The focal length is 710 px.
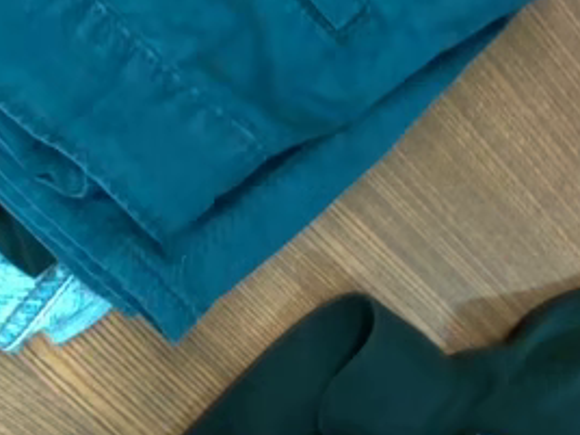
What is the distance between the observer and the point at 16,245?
0.212m

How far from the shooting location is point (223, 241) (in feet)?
0.713

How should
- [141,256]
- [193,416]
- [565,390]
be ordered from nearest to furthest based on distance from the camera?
1. [141,256]
2. [193,416]
3. [565,390]

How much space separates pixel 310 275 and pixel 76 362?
0.106m

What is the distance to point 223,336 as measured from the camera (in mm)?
297

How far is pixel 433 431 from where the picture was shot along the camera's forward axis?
13.42 inches

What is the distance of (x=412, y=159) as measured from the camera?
326 mm

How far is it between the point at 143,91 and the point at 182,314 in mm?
71

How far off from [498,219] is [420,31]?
15.8 cm

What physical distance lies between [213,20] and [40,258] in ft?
0.300

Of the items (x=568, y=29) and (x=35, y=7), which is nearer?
(x=35, y=7)

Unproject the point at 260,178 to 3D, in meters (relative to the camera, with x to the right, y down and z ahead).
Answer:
(-0.010, -0.012, 0.219)

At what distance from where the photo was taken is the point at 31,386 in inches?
10.38

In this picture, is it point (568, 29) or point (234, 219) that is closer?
point (234, 219)

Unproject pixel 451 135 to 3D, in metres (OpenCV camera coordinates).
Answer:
(0.070, -0.037, 0.334)

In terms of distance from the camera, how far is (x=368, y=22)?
0.695ft

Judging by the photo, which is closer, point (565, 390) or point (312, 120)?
point (312, 120)

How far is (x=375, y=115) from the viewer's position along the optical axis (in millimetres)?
230

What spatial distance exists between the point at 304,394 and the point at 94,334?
95 mm

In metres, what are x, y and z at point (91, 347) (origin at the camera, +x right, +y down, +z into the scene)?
(-0.079, 0.052, 0.273)

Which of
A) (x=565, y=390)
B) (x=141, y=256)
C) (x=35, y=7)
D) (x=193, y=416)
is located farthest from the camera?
(x=565, y=390)

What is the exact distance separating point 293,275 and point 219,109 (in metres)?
0.128

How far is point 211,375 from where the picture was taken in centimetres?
29.6
